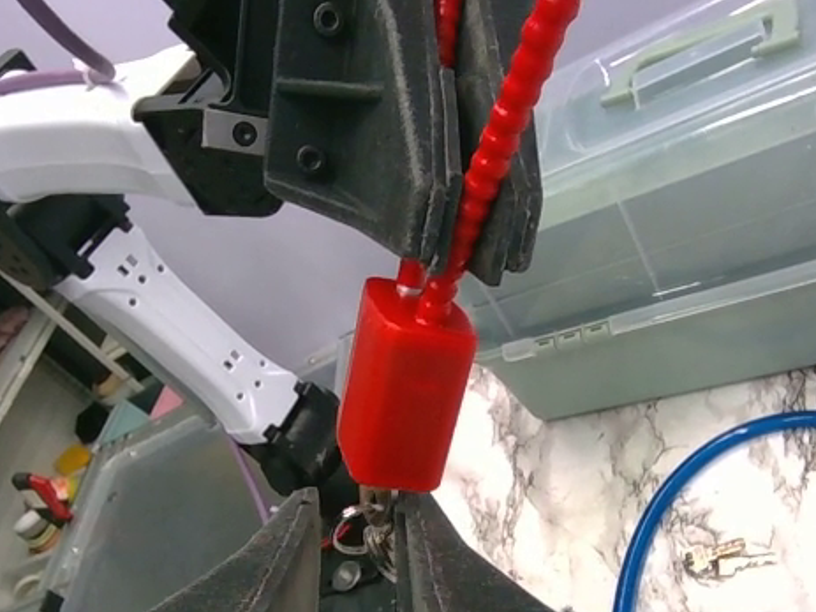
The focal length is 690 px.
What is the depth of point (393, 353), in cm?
11.9
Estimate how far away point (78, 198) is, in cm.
46.7
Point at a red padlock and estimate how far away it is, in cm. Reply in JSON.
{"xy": [409, 365], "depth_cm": 12.0}
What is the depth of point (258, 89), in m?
0.18
